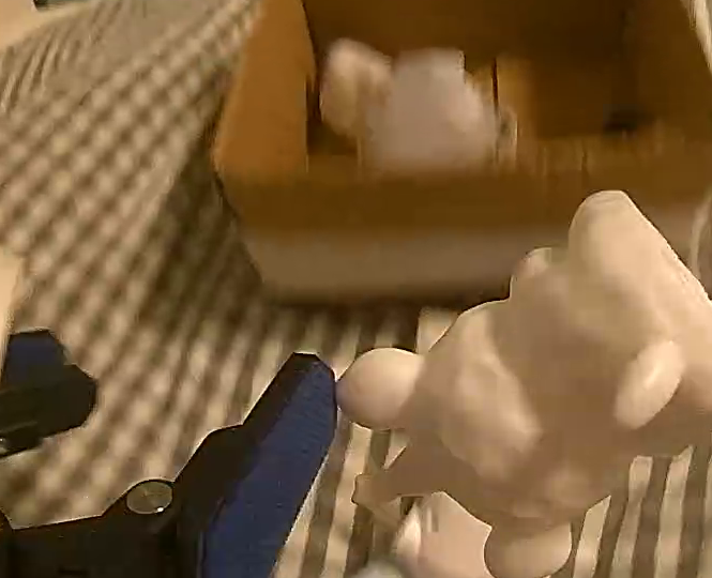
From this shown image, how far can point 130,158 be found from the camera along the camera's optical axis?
1.211 ft

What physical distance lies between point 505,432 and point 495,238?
6.80 inches

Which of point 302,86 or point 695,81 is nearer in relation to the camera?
point 695,81

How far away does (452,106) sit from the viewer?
1.041ft

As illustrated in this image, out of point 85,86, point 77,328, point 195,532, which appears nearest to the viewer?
point 195,532

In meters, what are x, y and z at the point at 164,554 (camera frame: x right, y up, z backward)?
(-0.026, -0.034, -0.078)

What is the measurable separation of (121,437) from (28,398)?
0.497 feet

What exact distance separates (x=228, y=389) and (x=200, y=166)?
135 mm

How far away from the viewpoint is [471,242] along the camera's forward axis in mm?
274

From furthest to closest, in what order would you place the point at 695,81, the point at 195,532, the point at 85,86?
1. the point at 85,86
2. the point at 695,81
3. the point at 195,532

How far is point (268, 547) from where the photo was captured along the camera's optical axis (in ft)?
0.297

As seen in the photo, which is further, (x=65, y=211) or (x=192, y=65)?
(x=192, y=65)

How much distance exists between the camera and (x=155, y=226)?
0.354 m

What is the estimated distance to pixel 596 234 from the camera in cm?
10.4

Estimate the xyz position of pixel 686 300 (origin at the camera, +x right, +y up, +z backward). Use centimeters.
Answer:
(5.0, -0.3, -9.2)

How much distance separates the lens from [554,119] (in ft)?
1.244

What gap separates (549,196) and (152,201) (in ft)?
0.721

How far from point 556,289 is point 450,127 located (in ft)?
0.737

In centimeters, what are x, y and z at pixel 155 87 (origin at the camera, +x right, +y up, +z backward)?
(-13.1, 11.8, -38.9)

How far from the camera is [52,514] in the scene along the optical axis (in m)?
0.253

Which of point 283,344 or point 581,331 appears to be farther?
point 283,344

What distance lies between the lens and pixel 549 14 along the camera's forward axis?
37.2cm

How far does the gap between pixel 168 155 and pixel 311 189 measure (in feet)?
0.518
